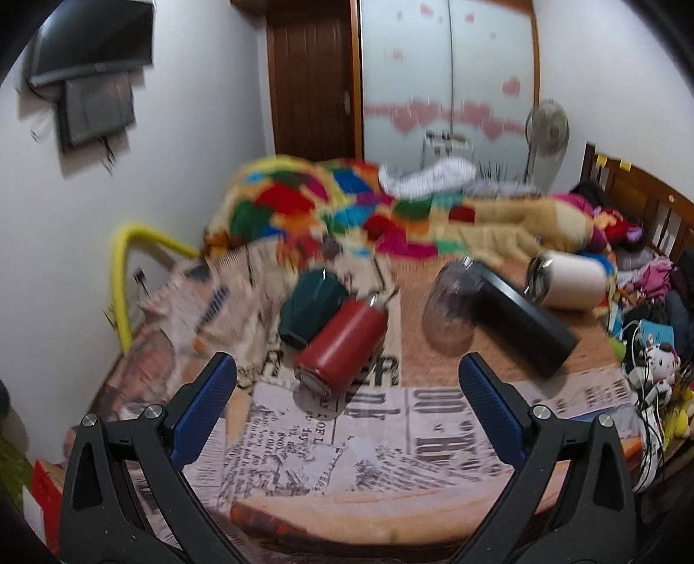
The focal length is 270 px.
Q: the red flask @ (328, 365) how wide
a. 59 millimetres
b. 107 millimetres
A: a
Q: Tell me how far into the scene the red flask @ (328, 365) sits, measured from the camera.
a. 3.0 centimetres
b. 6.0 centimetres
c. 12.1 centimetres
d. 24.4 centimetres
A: d
